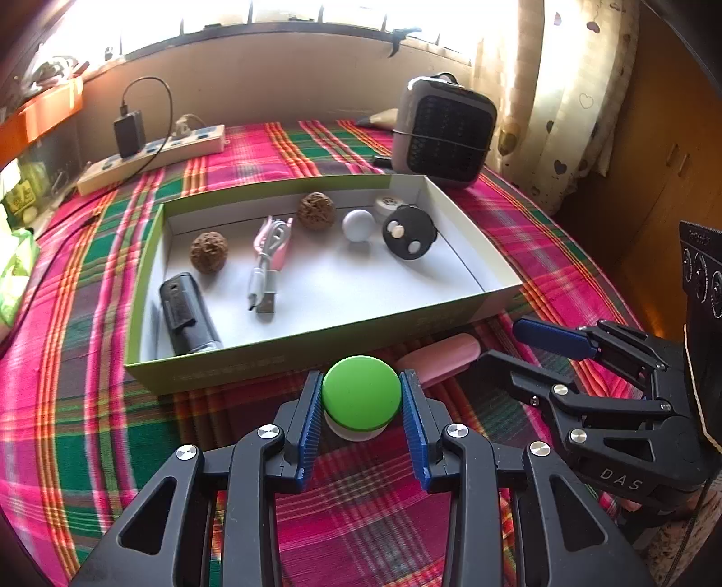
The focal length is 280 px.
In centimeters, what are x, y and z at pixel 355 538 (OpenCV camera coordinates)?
(-0.3, 10.8, 9.8)

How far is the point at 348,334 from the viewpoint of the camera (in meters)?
0.13

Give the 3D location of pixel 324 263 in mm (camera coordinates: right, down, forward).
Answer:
(-26, -32, 200)

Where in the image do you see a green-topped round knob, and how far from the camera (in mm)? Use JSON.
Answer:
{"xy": [362, 393], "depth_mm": 102}

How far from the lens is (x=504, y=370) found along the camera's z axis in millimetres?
125

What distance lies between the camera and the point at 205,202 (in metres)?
0.19

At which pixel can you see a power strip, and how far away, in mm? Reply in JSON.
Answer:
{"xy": [152, 156], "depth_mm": 262}

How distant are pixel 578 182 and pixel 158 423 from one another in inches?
46.03

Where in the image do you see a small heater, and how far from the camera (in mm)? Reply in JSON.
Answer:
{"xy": [444, 130], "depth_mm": 256}

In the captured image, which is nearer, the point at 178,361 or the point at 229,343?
the point at 178,361

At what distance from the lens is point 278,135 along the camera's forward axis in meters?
0.38

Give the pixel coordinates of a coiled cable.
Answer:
[263,265]

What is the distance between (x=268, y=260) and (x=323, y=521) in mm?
150

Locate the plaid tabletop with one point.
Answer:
(80,434)

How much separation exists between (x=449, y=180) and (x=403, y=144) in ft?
0.24

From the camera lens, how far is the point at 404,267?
211 mm

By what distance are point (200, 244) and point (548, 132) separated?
36.04 inches

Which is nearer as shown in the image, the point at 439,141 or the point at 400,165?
the point at 439,141

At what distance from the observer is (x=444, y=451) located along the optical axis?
7.4 cm

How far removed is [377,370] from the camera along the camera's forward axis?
4.27 inches

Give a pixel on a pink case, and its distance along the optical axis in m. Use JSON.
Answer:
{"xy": [439, 356], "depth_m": 0.141}

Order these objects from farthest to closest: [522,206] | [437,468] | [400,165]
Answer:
[522,206], [400,165], [437,468]

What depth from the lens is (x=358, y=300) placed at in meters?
0.18
